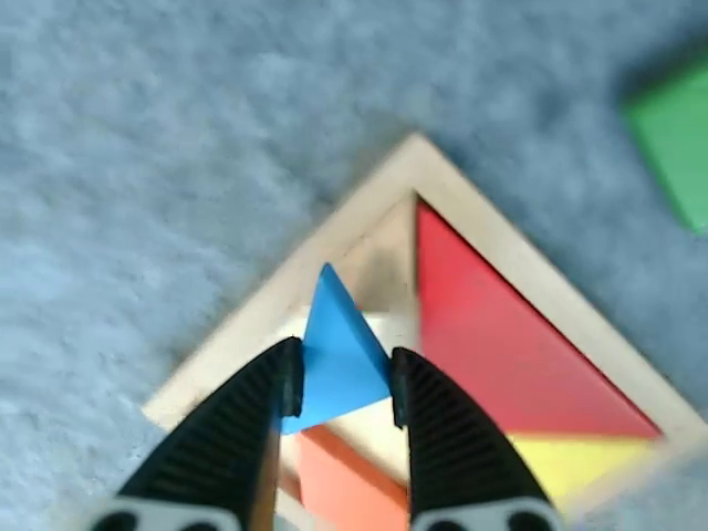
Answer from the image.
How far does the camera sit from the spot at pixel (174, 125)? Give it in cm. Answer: 13 cm
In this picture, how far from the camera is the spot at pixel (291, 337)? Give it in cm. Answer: 12 cm
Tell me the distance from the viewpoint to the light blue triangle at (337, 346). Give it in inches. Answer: 5 in
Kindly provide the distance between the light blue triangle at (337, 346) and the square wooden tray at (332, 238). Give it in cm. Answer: 3 cm
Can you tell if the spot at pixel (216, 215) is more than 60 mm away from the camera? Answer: Yes
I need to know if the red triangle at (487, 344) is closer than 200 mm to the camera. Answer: Yes
